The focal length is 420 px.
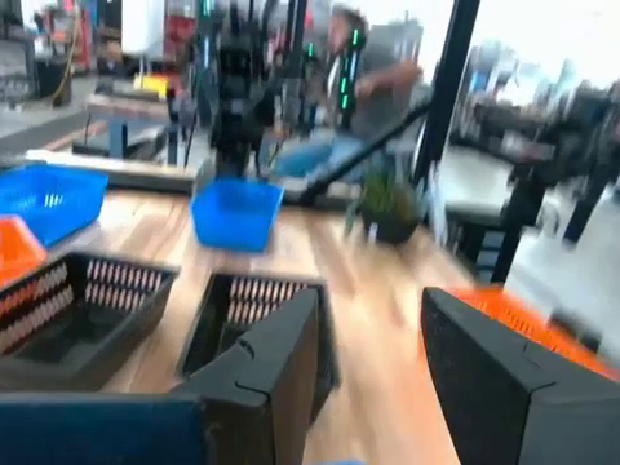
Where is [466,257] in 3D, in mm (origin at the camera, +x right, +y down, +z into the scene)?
(329, 53, 856)

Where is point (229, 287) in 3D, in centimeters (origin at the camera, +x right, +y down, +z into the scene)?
(-7.8, 5.4, 41.5)

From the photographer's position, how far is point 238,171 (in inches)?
30.12

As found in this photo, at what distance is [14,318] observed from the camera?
35.5cm

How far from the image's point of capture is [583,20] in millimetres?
3064

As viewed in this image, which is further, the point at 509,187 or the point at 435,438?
the point at 509,187

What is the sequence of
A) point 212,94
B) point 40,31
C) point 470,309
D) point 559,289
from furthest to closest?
point 40,31, point 559,289, point 212,94, point 470,309

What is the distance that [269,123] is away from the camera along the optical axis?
0.58 metres

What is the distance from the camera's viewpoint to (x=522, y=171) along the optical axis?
0.84 m

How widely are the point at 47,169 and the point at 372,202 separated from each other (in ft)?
1.58

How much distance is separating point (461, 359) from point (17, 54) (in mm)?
5520

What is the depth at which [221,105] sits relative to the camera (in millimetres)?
586

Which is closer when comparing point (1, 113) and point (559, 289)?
point (559, 289)

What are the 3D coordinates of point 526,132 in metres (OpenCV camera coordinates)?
(0.441, -0.204, 0.822)

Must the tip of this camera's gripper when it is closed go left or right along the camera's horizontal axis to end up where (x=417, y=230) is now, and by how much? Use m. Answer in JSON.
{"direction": "right", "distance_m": 0.184}

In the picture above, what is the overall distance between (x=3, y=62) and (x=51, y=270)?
5.21m

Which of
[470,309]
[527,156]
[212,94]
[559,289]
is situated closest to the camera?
[470,309]

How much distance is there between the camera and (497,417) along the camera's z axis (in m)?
0.07

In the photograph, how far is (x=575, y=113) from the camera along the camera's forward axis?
72.5 cm

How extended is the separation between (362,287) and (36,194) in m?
0.49

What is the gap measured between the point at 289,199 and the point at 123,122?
127.7 cm

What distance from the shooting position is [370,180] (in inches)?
25.79

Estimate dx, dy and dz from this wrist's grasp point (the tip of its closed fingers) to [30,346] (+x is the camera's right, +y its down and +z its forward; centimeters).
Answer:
(-25.1, 7.6, 25.4)

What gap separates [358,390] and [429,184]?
1.605 feet

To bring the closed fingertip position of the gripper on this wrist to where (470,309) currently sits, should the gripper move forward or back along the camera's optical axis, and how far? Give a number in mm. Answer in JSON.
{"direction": "back", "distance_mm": 19}

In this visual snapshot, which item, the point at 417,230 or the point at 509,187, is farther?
the point at 509,187

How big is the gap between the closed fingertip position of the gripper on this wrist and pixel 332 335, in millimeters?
243
